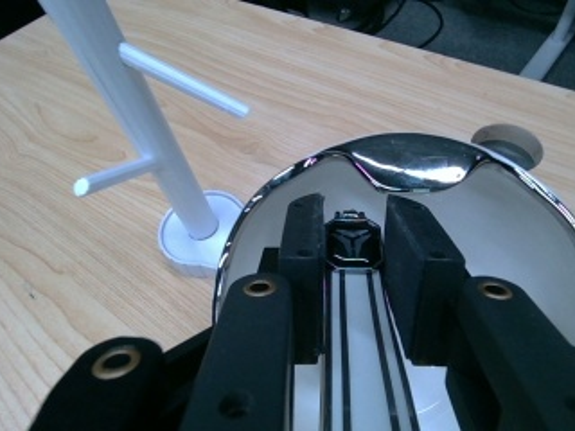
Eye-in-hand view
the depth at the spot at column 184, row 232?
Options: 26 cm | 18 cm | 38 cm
26 cm
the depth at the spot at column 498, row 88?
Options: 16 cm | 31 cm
31 cm
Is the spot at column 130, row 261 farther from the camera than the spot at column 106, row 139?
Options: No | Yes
No
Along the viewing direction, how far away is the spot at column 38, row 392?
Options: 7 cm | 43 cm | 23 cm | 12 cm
23 cm
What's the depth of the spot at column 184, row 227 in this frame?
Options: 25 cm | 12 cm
25 cm
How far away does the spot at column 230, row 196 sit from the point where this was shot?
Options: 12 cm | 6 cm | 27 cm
27 cm
